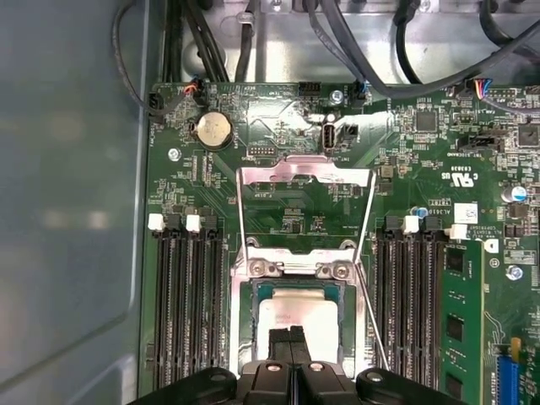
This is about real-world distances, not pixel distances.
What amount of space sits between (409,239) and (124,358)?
16.8cm

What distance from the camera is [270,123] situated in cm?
19.6

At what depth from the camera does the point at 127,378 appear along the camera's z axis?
7.32 inches

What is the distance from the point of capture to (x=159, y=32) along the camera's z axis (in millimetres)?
210

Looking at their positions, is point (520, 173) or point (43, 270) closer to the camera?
point (43, 270)

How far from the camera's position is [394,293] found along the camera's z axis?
185mm

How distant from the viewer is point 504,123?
0.19m

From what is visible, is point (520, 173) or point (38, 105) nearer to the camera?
point (38, 105)

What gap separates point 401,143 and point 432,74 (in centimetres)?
5.5

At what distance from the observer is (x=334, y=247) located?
0.19 m

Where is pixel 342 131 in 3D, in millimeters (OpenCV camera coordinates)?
(42, -42, 189)

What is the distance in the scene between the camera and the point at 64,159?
0.414 ft

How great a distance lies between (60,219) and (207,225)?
69 millimetres

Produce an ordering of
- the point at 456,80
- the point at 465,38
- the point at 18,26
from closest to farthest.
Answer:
the point at 18,26 < the point at 456,80 < the point at 465,38

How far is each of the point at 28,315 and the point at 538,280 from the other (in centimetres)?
24.3

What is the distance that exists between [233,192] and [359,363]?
4.66 inches

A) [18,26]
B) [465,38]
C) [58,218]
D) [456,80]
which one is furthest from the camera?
[465,38]

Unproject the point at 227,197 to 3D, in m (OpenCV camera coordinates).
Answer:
(-0.024, -0.005, 0.195)

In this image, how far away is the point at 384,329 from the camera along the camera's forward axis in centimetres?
18.5

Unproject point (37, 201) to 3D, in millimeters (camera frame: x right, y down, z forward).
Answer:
(-78, -2, 113)

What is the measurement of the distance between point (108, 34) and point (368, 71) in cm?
12.5

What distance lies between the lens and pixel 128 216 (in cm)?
18.2

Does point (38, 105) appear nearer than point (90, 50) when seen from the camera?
Yes
